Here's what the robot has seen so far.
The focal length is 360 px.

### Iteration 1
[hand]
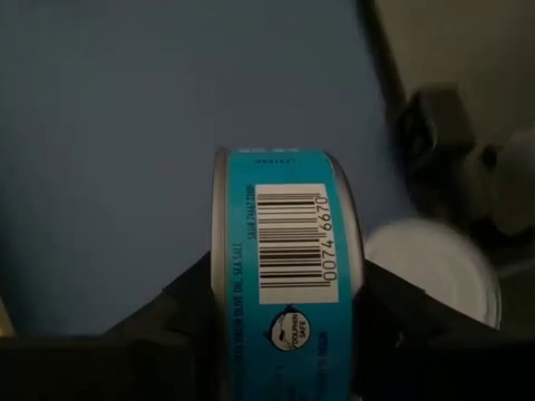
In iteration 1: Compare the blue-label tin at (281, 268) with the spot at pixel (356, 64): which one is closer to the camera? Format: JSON {"result": "blue-label tin at (281, 268)"}

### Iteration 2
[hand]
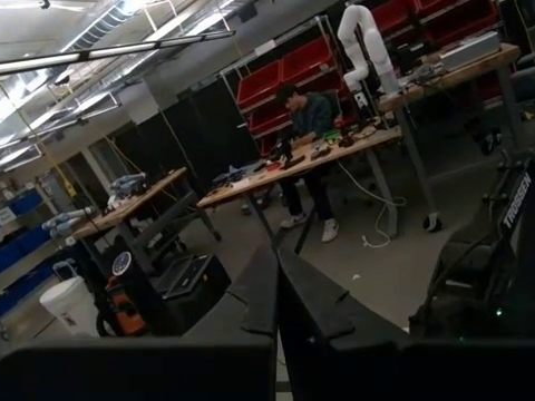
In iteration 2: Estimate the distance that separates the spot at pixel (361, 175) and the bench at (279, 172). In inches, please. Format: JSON {"result_in": 39.3}
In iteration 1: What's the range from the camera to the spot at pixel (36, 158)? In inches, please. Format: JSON {"result_in": 11.1}
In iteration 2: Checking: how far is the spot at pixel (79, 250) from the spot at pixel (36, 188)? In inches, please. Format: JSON {"result_in": 87.9}
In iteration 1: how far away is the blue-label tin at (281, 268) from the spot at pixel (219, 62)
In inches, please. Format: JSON {"result_in": 11.0}
